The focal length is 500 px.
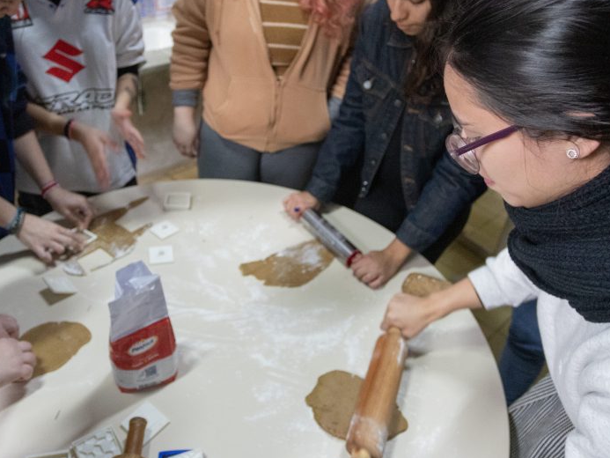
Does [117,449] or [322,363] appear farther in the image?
[322,363]

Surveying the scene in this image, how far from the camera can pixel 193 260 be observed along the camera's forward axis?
1394 millimetres

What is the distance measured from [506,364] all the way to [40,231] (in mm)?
1604

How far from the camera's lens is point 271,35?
177 cm

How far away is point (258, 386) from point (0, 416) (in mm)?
529

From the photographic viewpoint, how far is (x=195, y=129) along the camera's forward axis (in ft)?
6.82

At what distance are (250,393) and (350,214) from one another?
0.75 meters

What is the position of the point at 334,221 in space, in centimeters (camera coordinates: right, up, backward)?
(9, 3, -162)

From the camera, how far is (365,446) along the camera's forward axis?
0.96 m

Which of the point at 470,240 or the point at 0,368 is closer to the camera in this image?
the point at 0,368

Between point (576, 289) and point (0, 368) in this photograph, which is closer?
point (576, 289)

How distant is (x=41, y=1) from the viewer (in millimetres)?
1524

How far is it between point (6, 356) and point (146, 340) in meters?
0.30

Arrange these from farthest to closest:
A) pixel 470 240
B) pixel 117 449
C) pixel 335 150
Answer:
pixel 470 240, pixel 335 150, pixel 117 449

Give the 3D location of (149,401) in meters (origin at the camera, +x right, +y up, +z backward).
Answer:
(-0.33, -0.36, -1.04)

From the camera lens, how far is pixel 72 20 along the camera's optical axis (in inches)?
63.2

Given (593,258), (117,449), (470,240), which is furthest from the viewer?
(470,240)

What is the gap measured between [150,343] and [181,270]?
1.22 ft

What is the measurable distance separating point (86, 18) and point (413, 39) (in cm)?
110

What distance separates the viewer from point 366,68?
1655 millimetres

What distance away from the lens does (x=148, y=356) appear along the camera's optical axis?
3.32 ft

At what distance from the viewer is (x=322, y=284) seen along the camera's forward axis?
4.47 feet

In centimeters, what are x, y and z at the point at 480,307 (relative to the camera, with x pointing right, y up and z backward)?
(40, -18, -125)
